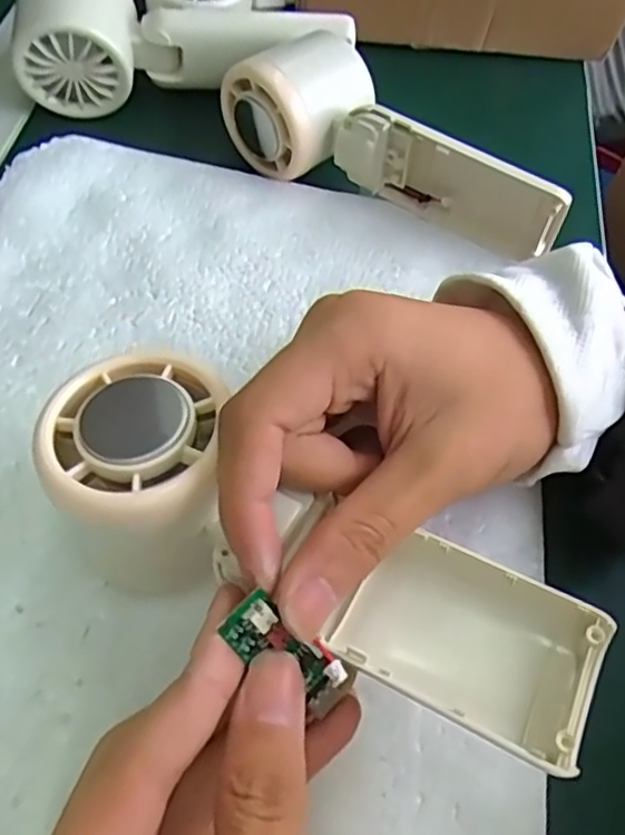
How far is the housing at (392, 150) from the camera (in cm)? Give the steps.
Endpoints: (221, 83), (571, 201)
Actual size: about 17.1 cm
Size in pixels = sqrt((571 - 221)^2 + (201 - 83)^2) = 369 px
Focal length: about 690 px
Distance = focal length * actual size / size in pixels = 690 * 17.1 / 369 = 32.0 cm
